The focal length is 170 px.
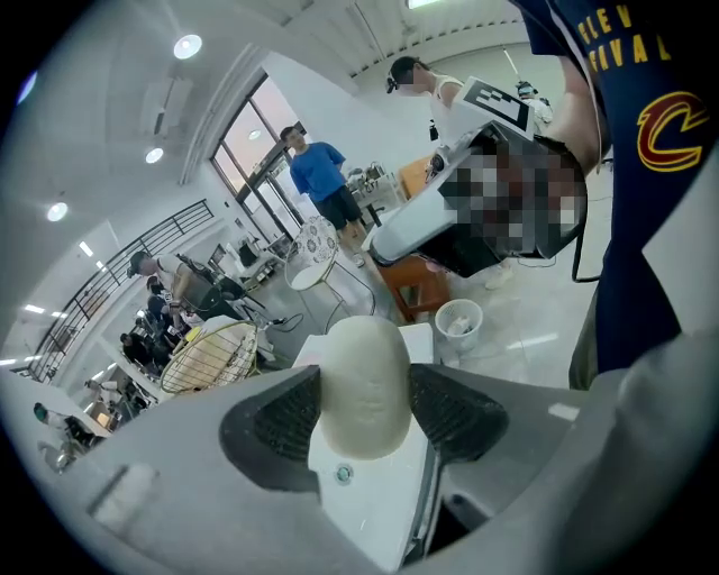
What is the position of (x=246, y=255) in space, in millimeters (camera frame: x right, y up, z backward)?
(-3880, 887, -4990)

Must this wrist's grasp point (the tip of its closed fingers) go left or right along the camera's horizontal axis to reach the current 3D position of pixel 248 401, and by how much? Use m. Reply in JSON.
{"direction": "left", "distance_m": 0.046}

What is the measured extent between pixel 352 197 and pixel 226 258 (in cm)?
613.0

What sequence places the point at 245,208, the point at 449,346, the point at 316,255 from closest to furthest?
1. the point at 449,346
2. the point at 316,255
3. the point at 245,208

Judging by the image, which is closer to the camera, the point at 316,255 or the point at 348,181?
the point at 316,255

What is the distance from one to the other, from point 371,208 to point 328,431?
1223 millimetres

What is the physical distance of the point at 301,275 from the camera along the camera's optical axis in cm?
125.7

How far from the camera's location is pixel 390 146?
2.620 metres

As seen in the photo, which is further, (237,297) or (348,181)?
(348,181)

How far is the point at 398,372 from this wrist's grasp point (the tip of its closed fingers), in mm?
27

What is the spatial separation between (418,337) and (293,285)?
102.9 centimetres

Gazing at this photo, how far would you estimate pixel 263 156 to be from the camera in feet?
11.443

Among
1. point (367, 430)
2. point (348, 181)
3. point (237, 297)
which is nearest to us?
point (367, 430)

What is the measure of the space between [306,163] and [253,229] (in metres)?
4.663

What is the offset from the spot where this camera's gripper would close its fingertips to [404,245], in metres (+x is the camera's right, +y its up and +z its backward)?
(0.021, 0.079, -0.003)

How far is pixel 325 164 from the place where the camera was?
4.960 feet

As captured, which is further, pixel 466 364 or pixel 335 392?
pixel 466 364

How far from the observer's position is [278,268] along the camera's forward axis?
195.25 inches

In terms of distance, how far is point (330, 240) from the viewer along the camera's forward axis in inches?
46.14

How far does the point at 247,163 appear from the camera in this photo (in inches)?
144.14

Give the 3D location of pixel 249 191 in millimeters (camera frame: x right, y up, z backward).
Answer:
(-3417, 2748, -4225)

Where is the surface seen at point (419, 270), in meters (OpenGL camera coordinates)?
(0.355, 0.075, -1.031)

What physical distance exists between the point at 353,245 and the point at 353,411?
7.192 feet

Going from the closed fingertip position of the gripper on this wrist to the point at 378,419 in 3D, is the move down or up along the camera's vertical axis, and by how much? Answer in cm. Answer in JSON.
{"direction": "down", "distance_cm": 2.2}

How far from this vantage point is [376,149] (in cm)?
271.5

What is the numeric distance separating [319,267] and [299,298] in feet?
4.068

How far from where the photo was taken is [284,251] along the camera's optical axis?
17.083 feet
